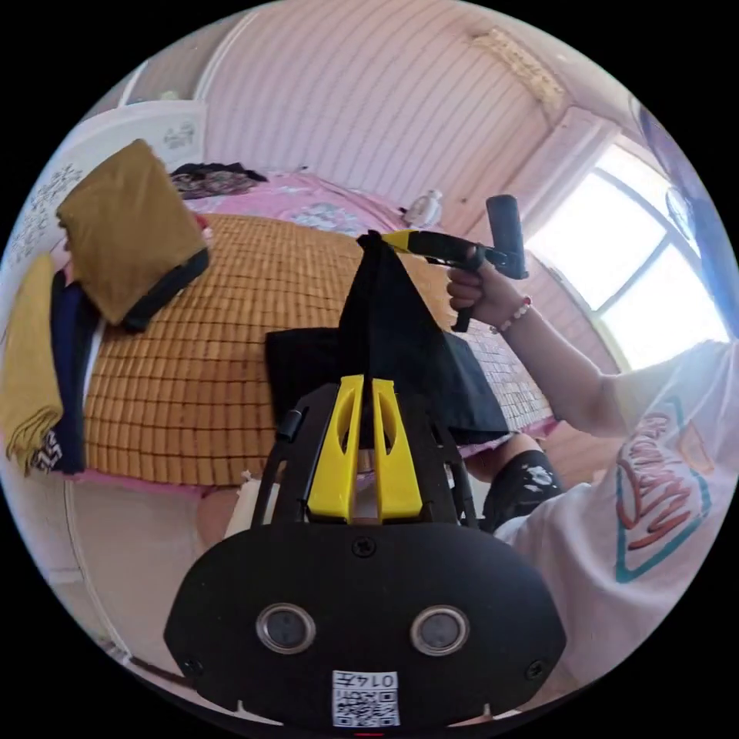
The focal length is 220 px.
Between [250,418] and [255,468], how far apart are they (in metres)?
0.076

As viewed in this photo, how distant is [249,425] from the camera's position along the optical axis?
11.37 inches

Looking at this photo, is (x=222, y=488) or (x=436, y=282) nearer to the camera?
(x=222, y=488)

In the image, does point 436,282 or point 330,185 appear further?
point 330,185

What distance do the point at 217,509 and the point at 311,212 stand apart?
1.106 metres

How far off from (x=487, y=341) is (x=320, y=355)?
687mm

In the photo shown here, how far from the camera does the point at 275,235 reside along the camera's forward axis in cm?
58.0

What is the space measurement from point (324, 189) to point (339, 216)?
1.709ft

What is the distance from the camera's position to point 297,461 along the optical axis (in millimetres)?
72

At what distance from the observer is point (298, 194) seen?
89.0 cm

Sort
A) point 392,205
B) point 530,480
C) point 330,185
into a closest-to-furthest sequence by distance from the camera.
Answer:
point 530,480 < point 330,185 < point 392,205

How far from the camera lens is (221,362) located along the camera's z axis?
1.034 feet

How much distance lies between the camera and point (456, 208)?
5.629 feet

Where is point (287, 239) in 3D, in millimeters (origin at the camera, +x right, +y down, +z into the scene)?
(-274, -447, 591)

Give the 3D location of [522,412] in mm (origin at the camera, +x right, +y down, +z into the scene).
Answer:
(525, 125, 640)

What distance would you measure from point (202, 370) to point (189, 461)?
148 millimetres

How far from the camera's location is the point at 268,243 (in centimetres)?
53.6

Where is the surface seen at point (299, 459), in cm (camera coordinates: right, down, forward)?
(-2.6, 3.0, 7.3)

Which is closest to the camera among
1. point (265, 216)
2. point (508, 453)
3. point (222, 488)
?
point (222, 488)

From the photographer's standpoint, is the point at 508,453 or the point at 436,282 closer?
the point at 508,453

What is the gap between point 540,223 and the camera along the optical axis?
124.6cm

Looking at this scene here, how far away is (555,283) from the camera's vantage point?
1.363 meters

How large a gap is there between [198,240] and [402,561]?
1.629 ft
